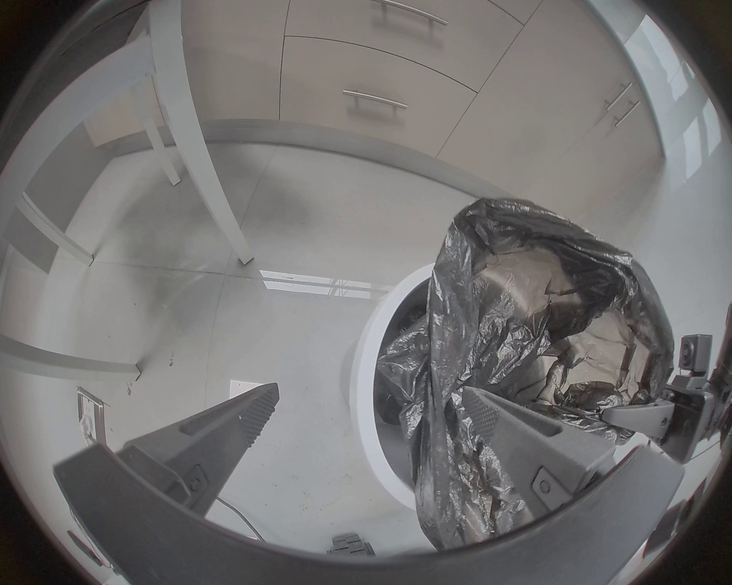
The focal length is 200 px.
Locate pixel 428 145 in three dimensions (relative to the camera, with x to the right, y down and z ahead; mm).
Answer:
(179, -419, 463)

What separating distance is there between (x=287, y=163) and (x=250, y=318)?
1.462 feet

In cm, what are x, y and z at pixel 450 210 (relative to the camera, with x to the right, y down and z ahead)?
(28.1, -27.6, 59.8)

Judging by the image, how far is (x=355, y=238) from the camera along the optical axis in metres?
0.455

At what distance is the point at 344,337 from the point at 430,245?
33.6 centimetres

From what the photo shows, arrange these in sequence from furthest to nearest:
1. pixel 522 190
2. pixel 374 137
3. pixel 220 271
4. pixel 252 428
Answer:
1. pixel 522 190
2. pixel 374 137
3. pixel 220 271
4. pixel 252 428

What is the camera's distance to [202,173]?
163 mm

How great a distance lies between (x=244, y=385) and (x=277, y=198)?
1.379 ft

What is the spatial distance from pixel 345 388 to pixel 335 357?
0.200ft

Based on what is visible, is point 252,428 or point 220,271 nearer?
point 252,428

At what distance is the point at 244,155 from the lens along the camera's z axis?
0.453 meters

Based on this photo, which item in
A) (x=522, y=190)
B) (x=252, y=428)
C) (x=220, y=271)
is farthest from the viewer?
(x=522, y=190)

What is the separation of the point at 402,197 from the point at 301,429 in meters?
0.623

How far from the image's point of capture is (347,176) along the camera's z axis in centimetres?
52.0

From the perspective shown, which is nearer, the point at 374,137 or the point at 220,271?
the point at 220,271

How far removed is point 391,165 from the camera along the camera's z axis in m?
0.595

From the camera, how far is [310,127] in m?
0.426

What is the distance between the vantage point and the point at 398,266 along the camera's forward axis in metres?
0.462

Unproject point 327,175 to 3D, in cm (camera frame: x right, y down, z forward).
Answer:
(-10.6, -33.2, 50.2)

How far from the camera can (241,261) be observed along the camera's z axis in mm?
358

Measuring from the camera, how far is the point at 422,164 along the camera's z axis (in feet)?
1.851

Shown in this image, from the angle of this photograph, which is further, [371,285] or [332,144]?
[332,144]

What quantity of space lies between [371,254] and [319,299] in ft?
0.531
